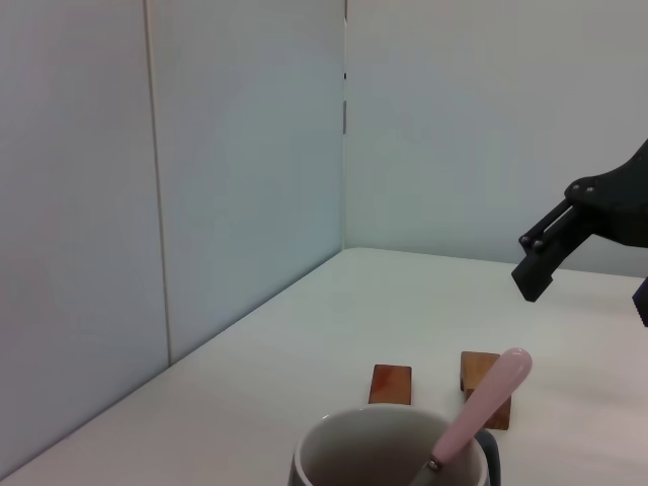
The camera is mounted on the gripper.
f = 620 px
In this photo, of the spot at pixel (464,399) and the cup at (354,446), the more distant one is the spot at pixel (464,399).
